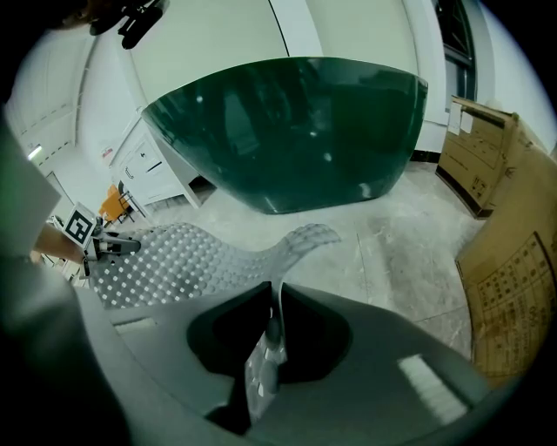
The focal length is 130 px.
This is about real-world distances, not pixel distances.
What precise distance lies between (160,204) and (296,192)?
176.6 centimetres

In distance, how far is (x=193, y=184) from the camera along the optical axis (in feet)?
4.398

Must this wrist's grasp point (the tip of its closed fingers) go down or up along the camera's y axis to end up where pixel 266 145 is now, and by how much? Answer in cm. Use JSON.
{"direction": "up", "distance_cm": 26.6}

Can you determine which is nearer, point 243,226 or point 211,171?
point 211,171

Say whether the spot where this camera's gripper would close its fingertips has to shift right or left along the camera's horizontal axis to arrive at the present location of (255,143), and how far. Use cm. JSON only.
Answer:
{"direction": "left", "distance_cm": 5.2}

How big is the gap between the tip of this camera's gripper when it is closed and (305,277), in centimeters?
32.0

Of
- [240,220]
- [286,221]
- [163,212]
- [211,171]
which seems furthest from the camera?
[163,212]

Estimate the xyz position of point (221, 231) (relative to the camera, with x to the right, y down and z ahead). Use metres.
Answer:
(-0.283, 0.060, 0.651)

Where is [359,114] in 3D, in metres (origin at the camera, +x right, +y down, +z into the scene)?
(0.220, -0.280, 0.261)

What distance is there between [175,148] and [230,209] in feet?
1.499

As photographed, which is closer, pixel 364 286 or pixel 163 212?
pixel 364 286

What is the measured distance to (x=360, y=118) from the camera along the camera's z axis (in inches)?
10.52

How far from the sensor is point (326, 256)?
1.367ft

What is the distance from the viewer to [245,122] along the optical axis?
293mm

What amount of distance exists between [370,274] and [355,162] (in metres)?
0.360

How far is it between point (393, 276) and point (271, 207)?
1.705ft

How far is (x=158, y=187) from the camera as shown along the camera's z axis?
83.2 cm

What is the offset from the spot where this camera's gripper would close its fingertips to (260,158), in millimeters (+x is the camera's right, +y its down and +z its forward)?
(-41, -242, 275)

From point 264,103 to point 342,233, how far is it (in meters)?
0.478

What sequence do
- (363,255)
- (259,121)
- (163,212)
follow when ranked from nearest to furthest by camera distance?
(259,121)
(363,255)
(163,212)

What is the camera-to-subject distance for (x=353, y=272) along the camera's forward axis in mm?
353

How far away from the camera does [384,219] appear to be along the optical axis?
448 mm

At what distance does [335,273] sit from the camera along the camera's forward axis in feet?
1.203

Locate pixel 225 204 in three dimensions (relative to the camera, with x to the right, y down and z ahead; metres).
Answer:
(-0.333, -0.102, 0.838)

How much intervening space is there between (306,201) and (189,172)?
89.3 centimetres

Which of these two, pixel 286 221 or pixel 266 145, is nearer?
pixel 266 145

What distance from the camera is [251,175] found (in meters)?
0.441
